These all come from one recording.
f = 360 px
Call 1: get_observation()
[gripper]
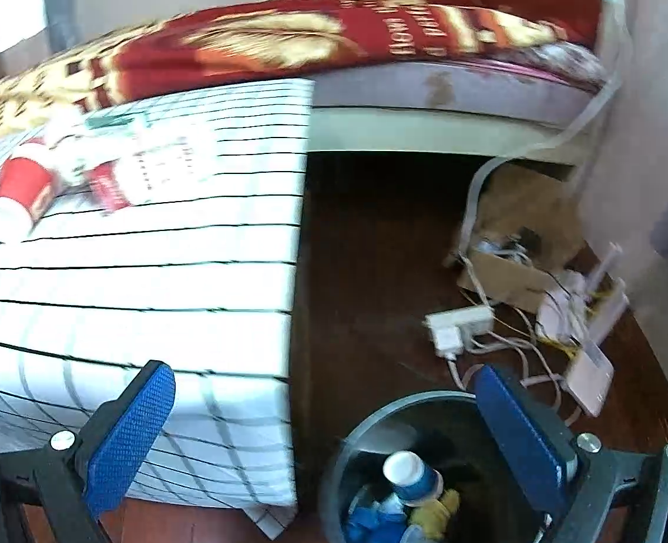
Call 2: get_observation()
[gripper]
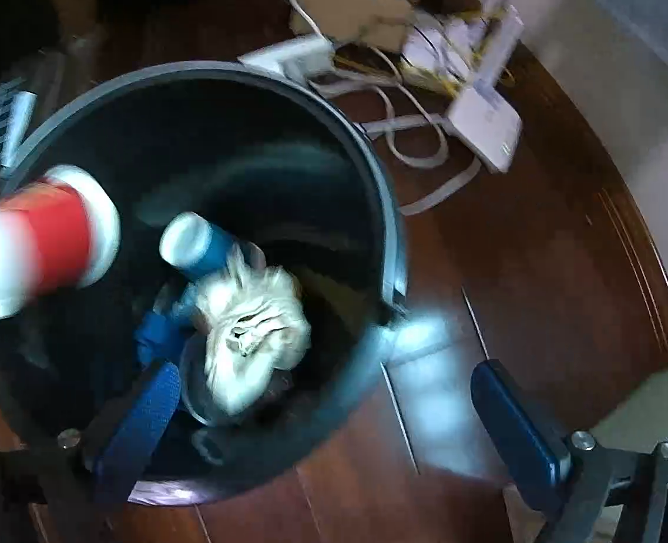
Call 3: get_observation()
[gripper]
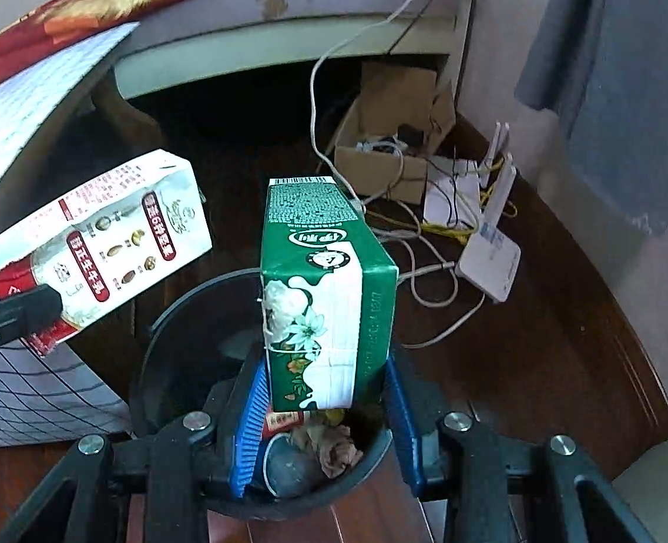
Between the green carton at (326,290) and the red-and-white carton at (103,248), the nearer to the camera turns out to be the green carton.
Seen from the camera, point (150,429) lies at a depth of 10 inches.
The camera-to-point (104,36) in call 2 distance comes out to 18 inches.
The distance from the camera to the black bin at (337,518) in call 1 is 11 inches.
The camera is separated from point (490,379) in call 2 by 4 inches.
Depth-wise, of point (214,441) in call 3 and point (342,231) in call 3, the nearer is point (214,441) in call 3.
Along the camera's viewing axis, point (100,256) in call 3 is 5 inches out.
